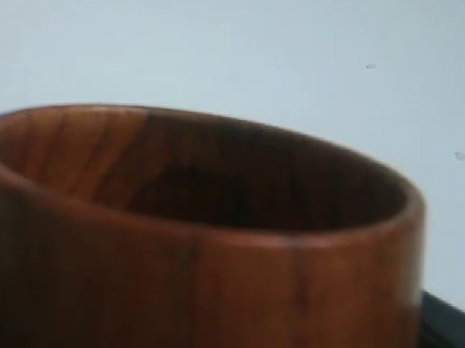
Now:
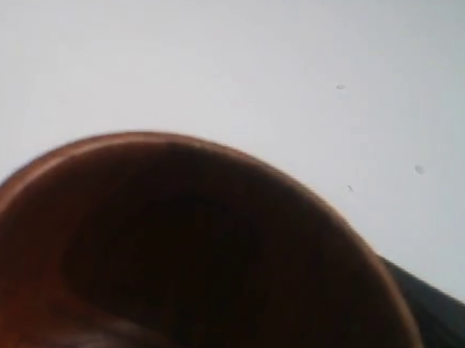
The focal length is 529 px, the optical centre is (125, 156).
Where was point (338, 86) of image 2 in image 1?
[367, 65]
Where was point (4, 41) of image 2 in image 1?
[8, 29]
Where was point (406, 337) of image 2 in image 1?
on the gripper
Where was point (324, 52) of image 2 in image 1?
[351, 28]
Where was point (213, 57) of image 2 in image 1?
[232, 38]
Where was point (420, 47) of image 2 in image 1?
[452, 19]
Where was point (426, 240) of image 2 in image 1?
out of view
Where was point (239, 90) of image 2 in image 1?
[261, 74]
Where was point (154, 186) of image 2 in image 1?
moved
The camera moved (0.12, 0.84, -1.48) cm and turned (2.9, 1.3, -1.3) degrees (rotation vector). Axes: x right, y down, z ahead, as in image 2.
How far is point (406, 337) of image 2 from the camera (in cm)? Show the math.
Match in image 1: it moves with the camera, so can't triangulate
Depth by eye ≈ 8.1 cm
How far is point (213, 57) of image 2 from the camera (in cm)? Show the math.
Match in image 1: (232, 38)
Lens distortion: small
Without the rotation = (232, 38) rotated by (-2.9, -1.3, 1.3) degrees = (221, 69)
Shift in y = 69 − 57 = 12 px
Pixels from centre = 69 − 156 = -87 px
Depth = (focal length × move down − pixels from centre × move ahead) ÷ shift = (529 × 0.84 − (-87) × (-1.48)) ÷ 12 = (444.36 − 128.76) ÷ 12 = 315.6 ÷ 12 = 26.3 cm
